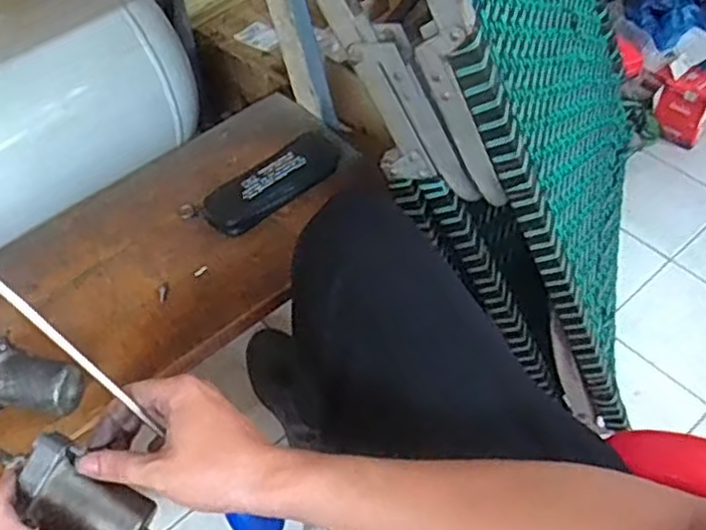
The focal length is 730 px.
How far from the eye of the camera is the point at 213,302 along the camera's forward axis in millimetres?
745

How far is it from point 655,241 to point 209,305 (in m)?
0.858

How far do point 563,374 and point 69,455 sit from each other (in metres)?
0.644

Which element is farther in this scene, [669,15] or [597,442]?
[669,15]

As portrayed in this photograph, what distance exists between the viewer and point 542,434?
0.503 m

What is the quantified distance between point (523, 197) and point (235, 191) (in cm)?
31.0

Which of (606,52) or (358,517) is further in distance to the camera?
(606,52)

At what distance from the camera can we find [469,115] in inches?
25.37

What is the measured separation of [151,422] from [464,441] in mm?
222

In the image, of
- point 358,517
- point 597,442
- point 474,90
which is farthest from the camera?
point 474,90

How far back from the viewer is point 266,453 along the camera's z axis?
1.458 feet

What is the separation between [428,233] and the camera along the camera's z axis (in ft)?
2.573

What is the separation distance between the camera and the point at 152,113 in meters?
1.047

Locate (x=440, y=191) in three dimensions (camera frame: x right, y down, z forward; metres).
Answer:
(0.088, -0.074, 0.740)

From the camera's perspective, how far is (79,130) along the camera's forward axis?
0.995m

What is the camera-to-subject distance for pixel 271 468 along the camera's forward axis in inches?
17.36

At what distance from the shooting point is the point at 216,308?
741mm

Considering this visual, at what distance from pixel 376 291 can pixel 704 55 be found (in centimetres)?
123.6

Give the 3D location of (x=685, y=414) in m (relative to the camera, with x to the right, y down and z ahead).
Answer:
(0.485, 0.219, 1.078)

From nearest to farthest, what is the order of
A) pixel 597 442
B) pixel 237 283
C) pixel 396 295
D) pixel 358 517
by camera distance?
1. pixel 358 517
2. pixel 597 442
3. pixel 396 295
4. pixel 237 283

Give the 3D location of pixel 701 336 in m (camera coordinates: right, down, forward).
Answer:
(0.547, 0.112, 1.162)

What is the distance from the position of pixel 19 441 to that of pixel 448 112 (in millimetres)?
491

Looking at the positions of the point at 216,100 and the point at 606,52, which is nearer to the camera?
the point at 606,52
